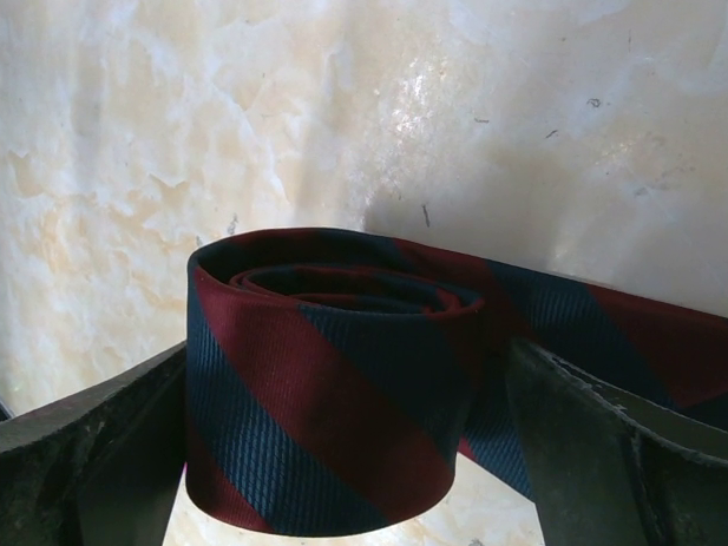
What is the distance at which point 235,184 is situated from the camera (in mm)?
206

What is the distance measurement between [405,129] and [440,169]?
1.7 cm

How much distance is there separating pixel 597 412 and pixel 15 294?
40.6cm

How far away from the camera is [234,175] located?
0.672 feet

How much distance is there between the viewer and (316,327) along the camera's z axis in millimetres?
103

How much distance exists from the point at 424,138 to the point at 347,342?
3.00 inches

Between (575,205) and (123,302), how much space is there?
0.793ft

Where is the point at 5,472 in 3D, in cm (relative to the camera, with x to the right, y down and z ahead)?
(-4.7, 2.6, 6.6)

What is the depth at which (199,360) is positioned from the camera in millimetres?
114

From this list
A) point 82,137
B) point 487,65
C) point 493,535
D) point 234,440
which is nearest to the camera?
point 234,440

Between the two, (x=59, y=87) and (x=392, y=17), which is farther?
(x=59, y=87)

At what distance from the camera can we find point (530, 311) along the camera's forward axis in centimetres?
14.1

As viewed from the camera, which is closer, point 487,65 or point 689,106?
point 689,106

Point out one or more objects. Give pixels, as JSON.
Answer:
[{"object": "tie", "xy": [329, 394]}]

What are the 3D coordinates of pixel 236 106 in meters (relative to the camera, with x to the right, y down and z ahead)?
(-0.048, -0.063, 0.194)

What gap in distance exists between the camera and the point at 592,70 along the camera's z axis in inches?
4.81

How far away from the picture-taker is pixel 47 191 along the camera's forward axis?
11.87 inches

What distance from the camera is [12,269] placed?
0.362 metres
